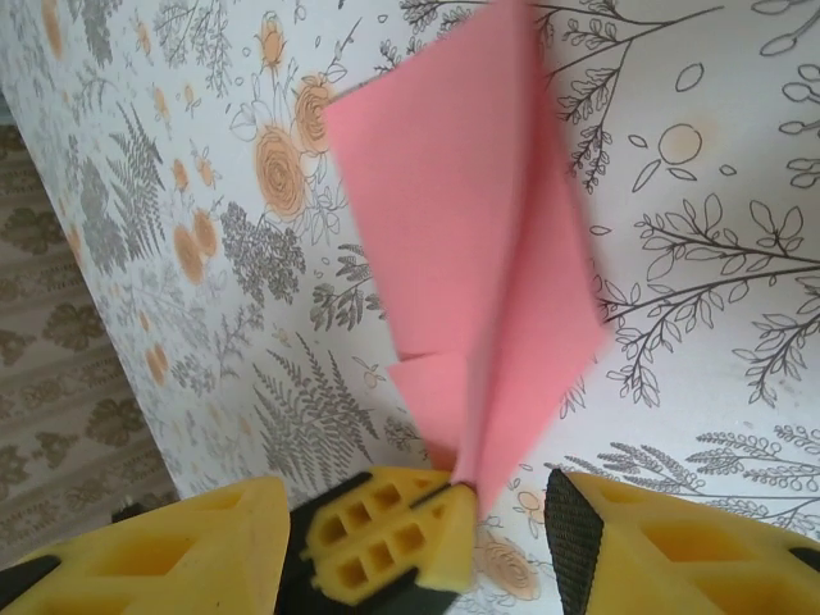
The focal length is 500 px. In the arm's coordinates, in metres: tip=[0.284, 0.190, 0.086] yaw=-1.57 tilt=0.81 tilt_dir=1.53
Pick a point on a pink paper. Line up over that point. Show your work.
Pink paper: pixel (449, 153)
Going straight down, the gripper lands at: (609, 356)
Error right in the image ~ -0.060 m
Error up in the image ~ 0.051 m
Image right, in the arm's axes = (cos(yaw), sin(yaw)) = (cos(-1.57), sin(-1.57)) = (0.001, -1.000)
Image up, in the arm's axes = (-sin(yaw), cos(yaw)) = (1.000, 0.001)
Move = error right * image right + error up * image up = -0.060 * (0.001, -1.000) + 0.051 * (1.000, 0.001) = (0.051, 0.060) m
New position = tip + move = (0.284, 0.190) + (0.051, 0.060) = (0.335, 0.250) m
Length of the move = sqrt(0.051**2 + 0.060**2) = 0.079 m
Lined up before moving (within 0.02 m)? 0.079 >= 0.02, so no
